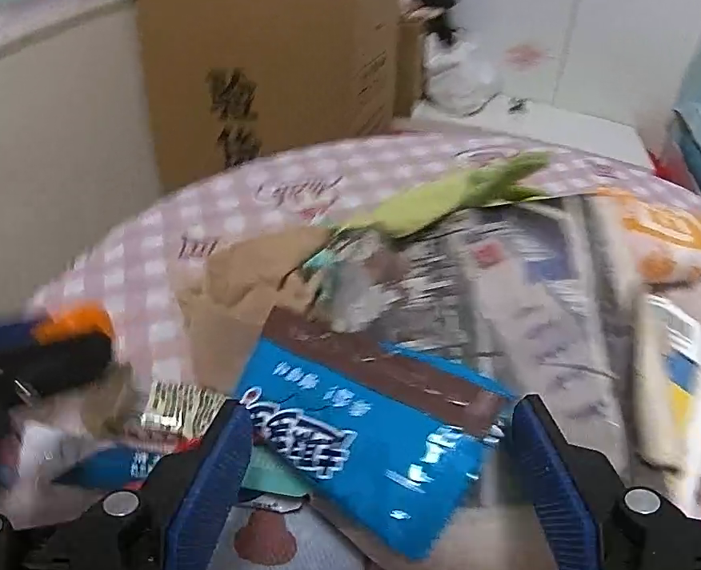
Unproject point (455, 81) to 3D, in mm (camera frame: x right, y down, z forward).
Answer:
(262, -518, 1160)

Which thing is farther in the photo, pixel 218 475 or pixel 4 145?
pixel 4 145

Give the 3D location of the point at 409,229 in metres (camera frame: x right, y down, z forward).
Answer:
(0.020, -0.019, 0.168)

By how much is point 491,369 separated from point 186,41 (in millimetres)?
899

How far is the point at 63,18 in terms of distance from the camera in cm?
66.2

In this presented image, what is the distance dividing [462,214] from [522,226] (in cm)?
2.1

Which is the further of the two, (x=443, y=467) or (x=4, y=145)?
(x=4, y=145)

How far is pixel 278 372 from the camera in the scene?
14.9cm

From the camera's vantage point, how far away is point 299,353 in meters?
0.150

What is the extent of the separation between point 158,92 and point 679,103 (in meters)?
1.381

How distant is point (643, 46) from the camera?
1.094m

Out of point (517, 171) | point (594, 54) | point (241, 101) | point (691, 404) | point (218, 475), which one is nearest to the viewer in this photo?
point (218, 475)

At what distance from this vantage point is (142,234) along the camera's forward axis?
271 millimetres

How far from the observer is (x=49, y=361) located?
117mm

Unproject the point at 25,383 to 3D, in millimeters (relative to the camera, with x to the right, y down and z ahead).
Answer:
(-84, 26, 106)

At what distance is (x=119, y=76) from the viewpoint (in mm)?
847

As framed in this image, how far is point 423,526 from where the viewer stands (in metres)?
0.108

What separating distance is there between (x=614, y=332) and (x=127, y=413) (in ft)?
0.530

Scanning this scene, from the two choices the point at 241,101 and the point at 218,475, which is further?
the point at 241,101

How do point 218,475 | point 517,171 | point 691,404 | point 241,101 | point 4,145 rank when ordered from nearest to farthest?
point 218,475 < point 691,404 < point 517,171 < point 4,145 < point 241,101

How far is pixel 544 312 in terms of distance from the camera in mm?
138

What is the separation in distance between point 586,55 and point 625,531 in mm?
1460

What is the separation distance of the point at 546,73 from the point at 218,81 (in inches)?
37.33
